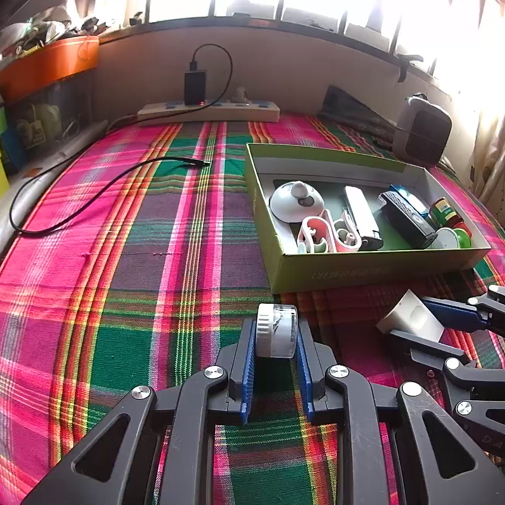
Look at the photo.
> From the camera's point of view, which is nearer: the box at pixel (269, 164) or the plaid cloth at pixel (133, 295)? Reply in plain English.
Of the box at pixel (269, 164) and the plaid cloth at pixel (133, 295), nearest the camera position is the plaid cloth.
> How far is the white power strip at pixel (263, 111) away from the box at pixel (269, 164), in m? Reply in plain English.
A string stretched from the white power strip at pixel (263, 111) to the box at pixel (269, 164) would measure 0.216 m.
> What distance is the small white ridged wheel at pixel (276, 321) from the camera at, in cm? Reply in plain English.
The camera sees the small white ridged wheel at pixel (276, 321) at a depth of 10.8 cm.
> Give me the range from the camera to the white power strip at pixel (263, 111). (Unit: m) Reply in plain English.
Along the camera's viewing axis, the white power strip at pixel (263, 111) is 0.363 m out.
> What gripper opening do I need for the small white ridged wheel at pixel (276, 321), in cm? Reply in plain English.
From the image, the width of the small white ridged wheel at pixel (276, 321) is estimated at 1.9 cm.
